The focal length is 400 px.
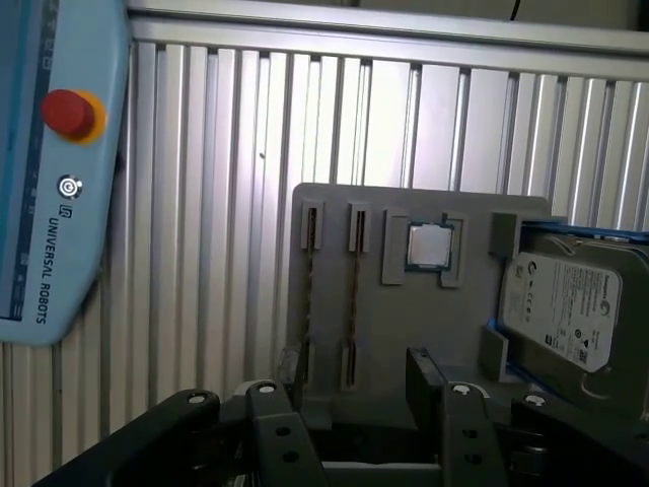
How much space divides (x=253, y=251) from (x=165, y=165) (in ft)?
0.314

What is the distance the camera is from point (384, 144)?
0.318 meters

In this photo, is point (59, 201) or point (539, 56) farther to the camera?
point (539, 56)

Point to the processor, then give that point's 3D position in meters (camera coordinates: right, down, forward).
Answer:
(428, 247), at (0.080, -0.001, 0.309)

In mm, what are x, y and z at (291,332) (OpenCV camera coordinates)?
(-28, 68, 326)

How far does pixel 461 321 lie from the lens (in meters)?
0.328

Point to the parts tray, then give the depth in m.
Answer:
(395, 336), 0.328 m

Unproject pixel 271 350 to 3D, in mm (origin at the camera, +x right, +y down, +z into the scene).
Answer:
(-45, 85, 333)

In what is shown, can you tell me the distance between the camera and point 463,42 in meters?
0.314

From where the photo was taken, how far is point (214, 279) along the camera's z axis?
0.326m

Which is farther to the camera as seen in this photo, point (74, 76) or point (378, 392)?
point (378, 392)

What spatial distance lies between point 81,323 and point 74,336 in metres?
0.012

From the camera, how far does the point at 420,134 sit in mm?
318

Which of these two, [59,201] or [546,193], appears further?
[546,193]

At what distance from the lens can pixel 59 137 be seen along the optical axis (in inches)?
10.97

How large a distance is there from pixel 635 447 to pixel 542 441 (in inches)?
0.84

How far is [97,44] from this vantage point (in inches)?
10.78

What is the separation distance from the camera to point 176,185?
317mm

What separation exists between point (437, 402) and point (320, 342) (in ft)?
0.717
